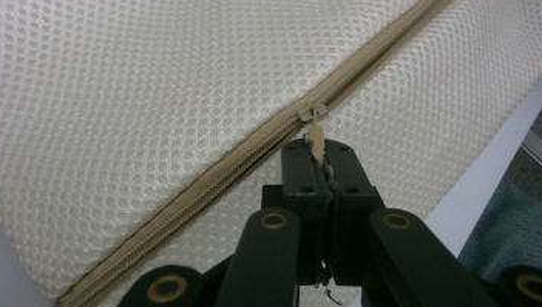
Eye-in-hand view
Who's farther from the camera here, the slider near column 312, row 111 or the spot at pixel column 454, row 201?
The spot at pixel column 454, row 201 sits farther back.

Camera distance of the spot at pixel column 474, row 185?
It's about 18.4 centimeters away.

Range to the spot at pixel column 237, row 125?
The depth is 11.5 centimeters.

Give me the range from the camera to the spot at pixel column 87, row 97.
I'd say 14.7 centimeters.

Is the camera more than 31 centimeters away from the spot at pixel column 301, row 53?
no

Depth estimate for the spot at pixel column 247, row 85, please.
Somewhere near 13.6 centimeters.

